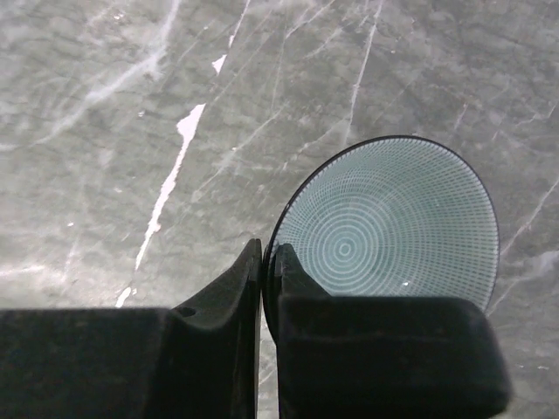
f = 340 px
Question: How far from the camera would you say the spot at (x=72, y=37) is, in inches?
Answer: 7.1

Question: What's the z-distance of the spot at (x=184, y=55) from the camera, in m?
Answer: 0.186

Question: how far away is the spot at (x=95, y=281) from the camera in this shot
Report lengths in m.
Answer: 0.195

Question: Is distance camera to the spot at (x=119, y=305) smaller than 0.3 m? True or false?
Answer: True.

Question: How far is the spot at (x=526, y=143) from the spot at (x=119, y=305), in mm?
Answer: 261

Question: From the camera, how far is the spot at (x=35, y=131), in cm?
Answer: 18.4

